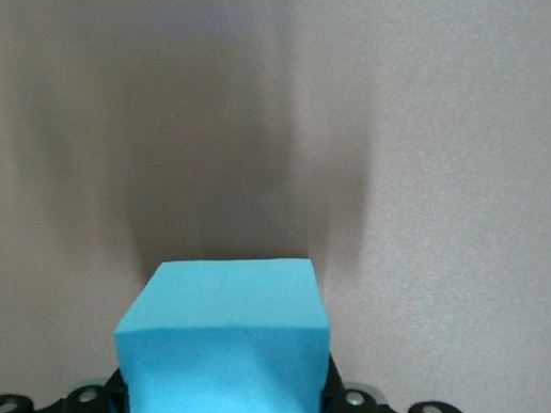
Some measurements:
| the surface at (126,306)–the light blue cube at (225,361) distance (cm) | 9.1 |
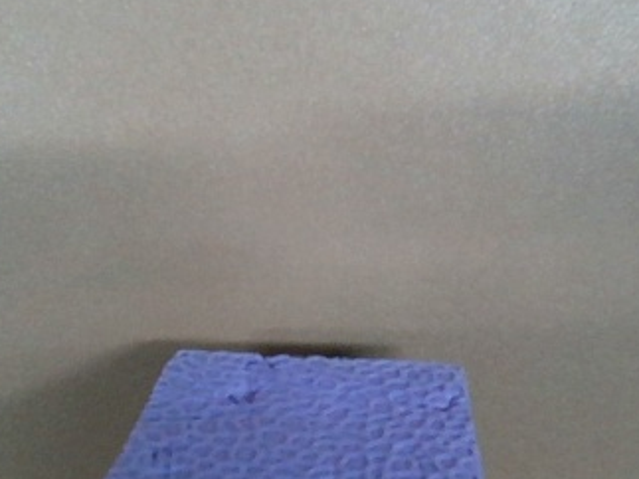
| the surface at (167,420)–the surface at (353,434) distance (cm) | 3.3 |
